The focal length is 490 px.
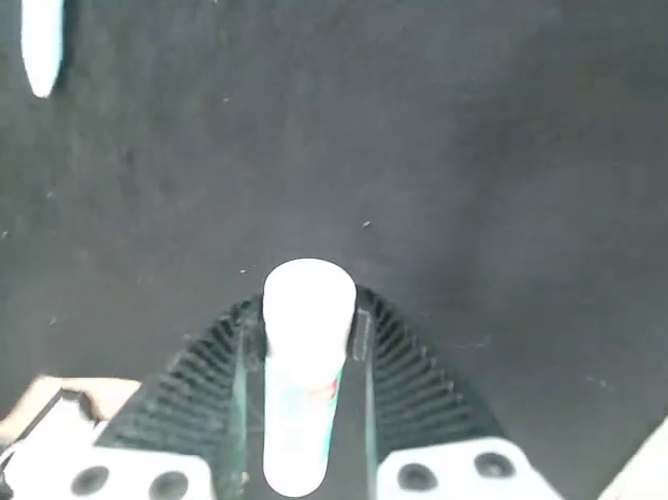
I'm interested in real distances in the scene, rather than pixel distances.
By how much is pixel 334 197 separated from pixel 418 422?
12.8cm

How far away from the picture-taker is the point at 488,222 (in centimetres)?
20.7

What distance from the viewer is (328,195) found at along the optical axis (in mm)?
203

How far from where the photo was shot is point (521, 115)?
0.613 ft

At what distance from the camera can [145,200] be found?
20.5cm

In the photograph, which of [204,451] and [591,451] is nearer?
[204,451]

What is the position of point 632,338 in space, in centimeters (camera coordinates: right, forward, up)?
(14.1, 23.1, -4.2)

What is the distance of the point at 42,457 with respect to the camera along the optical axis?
26.8 cm

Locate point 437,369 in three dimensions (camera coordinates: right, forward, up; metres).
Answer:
(0.021, 0.100, -0.025)

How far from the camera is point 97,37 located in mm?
177

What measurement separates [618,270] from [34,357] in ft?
0.916

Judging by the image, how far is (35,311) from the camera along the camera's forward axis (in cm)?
23.1

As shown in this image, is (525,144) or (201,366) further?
(525,144)

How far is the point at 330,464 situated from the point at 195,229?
0.509 ft

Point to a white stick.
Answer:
(306, 399)

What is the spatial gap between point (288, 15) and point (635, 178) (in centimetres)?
15.0

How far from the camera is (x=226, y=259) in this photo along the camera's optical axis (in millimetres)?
217

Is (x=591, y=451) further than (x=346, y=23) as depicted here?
Yes
